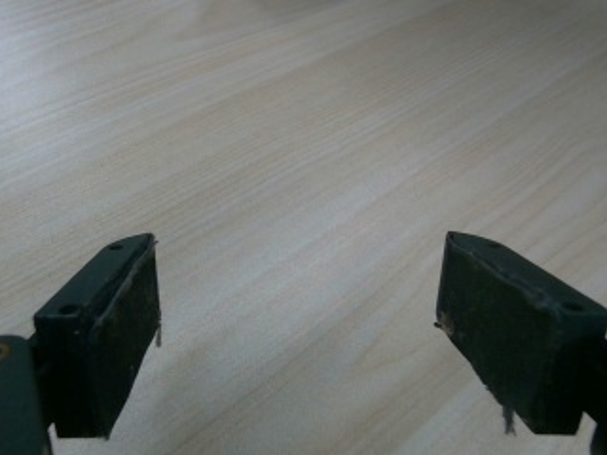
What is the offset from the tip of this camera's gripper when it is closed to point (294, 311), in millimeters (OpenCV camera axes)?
(-3, 20, 21)

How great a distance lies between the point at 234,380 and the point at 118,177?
8.9 cm

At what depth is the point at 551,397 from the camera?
0.232 ft

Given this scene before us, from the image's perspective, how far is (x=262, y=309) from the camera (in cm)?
13.4

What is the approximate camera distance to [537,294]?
0.238 ft

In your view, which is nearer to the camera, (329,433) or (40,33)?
(329,433)

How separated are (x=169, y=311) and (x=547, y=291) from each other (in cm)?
10.2

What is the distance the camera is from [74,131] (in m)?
0.16

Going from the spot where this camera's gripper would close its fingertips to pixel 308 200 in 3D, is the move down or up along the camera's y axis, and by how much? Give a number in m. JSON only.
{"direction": "up", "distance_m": 0.018}

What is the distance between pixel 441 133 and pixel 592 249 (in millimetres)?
75

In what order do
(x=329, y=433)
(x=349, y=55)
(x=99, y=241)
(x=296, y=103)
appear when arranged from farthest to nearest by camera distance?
(x=349, y=55) > (x=296, y=103) > (x=99, y=241) > (x=329, y=433)

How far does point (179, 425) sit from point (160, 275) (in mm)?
47

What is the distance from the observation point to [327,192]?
16.5 centimetres

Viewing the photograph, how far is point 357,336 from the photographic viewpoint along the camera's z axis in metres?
0.13

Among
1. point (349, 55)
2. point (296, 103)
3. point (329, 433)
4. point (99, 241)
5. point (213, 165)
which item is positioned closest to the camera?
point (329, 433)

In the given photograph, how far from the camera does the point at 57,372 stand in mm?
61

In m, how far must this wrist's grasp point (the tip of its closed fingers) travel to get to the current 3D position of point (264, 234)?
0.04

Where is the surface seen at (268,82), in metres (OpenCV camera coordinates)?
(-0.017, -0.070, 0.197)

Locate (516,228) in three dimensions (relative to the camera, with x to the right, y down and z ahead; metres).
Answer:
(0.083, 0.000, 0.168)

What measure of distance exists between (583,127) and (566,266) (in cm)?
8.6

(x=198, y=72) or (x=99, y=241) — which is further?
(x=198, y=72)

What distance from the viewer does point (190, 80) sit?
0.19 m

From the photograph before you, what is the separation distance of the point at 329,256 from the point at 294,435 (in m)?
0.06

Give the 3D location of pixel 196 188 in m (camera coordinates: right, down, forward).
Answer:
(-0.042, -0.015, 0.157)

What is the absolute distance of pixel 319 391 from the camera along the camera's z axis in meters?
0.12

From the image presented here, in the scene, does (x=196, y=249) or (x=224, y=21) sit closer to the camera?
(x=196, y=249)

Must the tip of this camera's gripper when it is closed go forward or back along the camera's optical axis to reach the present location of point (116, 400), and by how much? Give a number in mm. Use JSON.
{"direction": "back", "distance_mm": 44}
